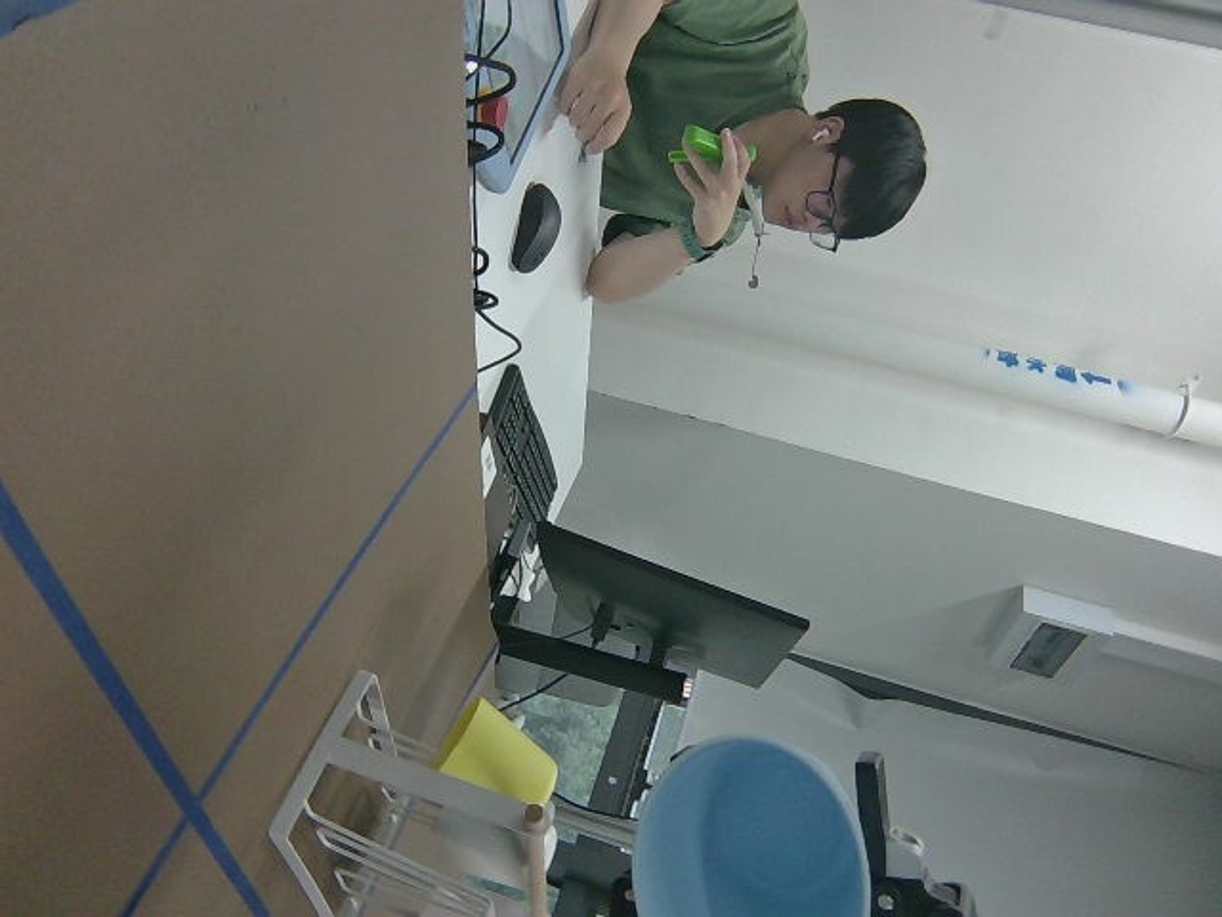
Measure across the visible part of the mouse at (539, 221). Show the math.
True span ≈ 10.3 cm
Opposite edges: (528, 272), (547, 188)
Span in pixels = √((547 − 528)² + (272 − 188)²) = 86 px
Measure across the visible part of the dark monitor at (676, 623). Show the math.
True span ≈ 31.3 cm
Opposite edges: (547, 574), (779, 662)
Span in pixels = √((779 − 547)² + (662 − 574)²) = 248 px
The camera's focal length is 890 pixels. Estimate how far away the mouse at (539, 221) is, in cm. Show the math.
Distance = focal length × true span / span in pixels = 890 × 10.3 / 86 = 106.6 cm
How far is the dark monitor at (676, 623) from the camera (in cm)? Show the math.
Distance = focal length × true span / span in pixels = 890 × 31.3 / 248 = 112.3 cm
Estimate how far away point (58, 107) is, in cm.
29.7
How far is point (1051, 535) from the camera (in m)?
2.31
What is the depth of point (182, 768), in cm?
47.8
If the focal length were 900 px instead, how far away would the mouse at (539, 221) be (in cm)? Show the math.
Distance = focal length × true span / span in pixels = 900 × 10.3 / 86 = 107.8 cm
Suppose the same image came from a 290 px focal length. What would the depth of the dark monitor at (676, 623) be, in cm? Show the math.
Distance = focal length × true span / span in pixels = 290 × 31.3 / 248 = 36.6 cm
